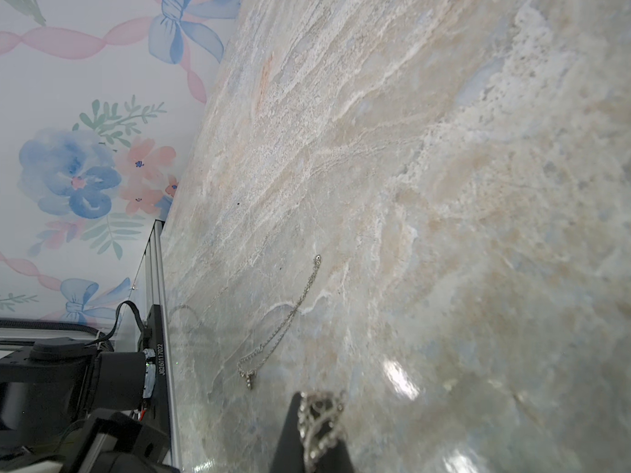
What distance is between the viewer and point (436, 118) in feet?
0.452

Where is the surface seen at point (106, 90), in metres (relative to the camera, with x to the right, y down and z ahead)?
(-0.325, -0.212, 0.473)

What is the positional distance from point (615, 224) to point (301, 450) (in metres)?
0.101

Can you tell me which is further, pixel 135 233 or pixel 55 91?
pixel 135 233

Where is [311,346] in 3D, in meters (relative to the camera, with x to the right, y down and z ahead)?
(-0.002, 0.058, 0.173)

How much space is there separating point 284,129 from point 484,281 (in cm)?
19.4

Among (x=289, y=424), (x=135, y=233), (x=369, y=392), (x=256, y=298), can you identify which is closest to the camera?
(x=289, y=424)

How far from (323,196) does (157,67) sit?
1.487 feet

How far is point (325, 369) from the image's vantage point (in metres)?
0.162

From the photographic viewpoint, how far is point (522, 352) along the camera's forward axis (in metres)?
0.096

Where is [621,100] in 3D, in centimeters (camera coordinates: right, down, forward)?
(8.9, -3.7, 8.9)

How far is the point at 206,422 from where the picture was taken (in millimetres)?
260

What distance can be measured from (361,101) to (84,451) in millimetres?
226

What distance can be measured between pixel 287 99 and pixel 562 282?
230mm

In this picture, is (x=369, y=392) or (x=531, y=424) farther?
(x=369, y=392)

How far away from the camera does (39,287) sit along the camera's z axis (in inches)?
23.31

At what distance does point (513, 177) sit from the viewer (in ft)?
0.353

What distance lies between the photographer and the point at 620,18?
9.3cm

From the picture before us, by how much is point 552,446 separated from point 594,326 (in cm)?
3.4

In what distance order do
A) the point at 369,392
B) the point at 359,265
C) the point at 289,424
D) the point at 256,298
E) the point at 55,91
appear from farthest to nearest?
the point at 55,91, the point at 256,298, the point at 359,265, the point at 369,392, the point at 289,424

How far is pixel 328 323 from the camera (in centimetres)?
16.6

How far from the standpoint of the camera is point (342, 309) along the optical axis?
0.160m

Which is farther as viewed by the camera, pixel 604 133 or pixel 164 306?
pixel 164 306
